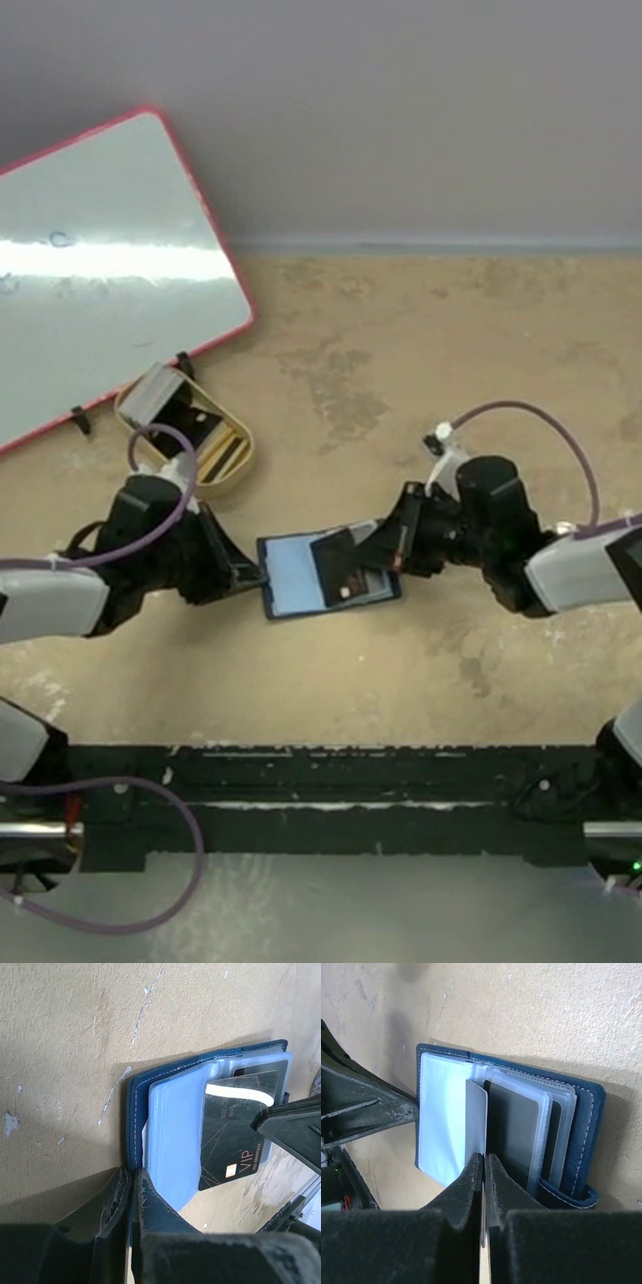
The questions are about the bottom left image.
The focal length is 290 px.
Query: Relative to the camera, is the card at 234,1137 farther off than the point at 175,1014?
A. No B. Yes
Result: B
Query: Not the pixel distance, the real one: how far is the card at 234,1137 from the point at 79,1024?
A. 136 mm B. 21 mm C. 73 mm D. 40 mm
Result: A
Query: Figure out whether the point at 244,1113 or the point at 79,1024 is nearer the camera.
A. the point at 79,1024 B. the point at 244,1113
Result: A
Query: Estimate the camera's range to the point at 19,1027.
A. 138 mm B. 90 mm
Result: B
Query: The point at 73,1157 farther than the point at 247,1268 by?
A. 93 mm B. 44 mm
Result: A
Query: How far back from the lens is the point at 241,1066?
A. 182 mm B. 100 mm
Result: A
